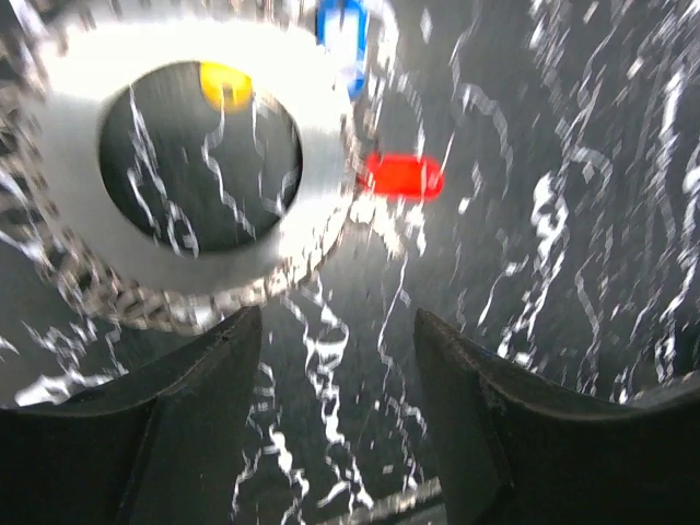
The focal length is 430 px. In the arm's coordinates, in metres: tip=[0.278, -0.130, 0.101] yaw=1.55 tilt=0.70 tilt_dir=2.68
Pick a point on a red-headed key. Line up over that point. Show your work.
Red-headed key: at (397, 175)
Spot straight below the gripper: (286, 264)
Gap right in the image ≈ 0.059 m
Gap up in the image ≈ 0.044 m
Image right, in the arm's axes = (cos(yaw), sin(yaw)) = (cos(1.55), sin(1.55)) = (0.021, 1.000)
Image up, in the arm's axes = (-sin(yaw), cos(yaw)) = (-1.000, 0.021)
Move = gap right × image right + gap up × image up = 0.059 × (0.021, 1.000) + 0.044 × (-1.000, 0.021) = (-0.043, 0.060) m
New position = tip + move = (0.278, -0.130) + (-0.043, 0.060) = (0.235, -0.070) m
Length of the move = √((-0.043)² + 0.060²) = 0.074 m
Lined up before the move (within 0.02 m)? 0.074 ≥ 0.02, so no
